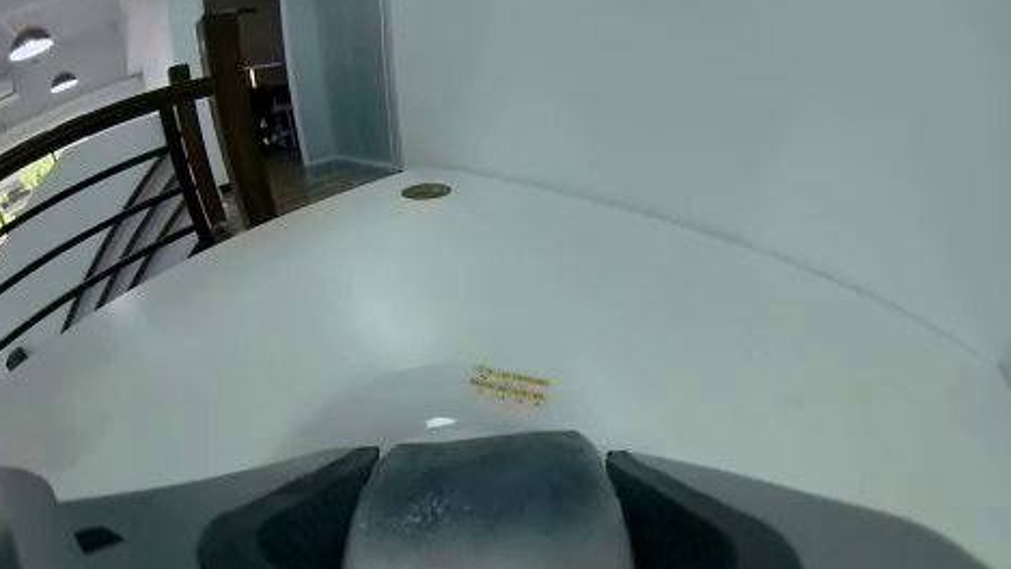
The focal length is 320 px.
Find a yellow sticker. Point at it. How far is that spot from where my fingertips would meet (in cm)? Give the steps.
Where the fingertips would meet: at (470, 449), depth: about 10.7 cm
Yellow sticker: at (524, 389), depth: about 16.4 cm
Forward = object depth - fingertip depth = 16.4 - 10.7 = 5.7 cm
Right of the fingertips: about 2.5 cm
Down from the fingertips: about -0.5 cm
Total distance = sqrt(forward^2 + right^2 + down^2) = sqrt(5.7^2 + 2.5^2 + (-0.5)^2) = 6.2 cm
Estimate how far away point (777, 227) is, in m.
0.280
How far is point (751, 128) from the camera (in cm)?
25.1
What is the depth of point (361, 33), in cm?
314.0
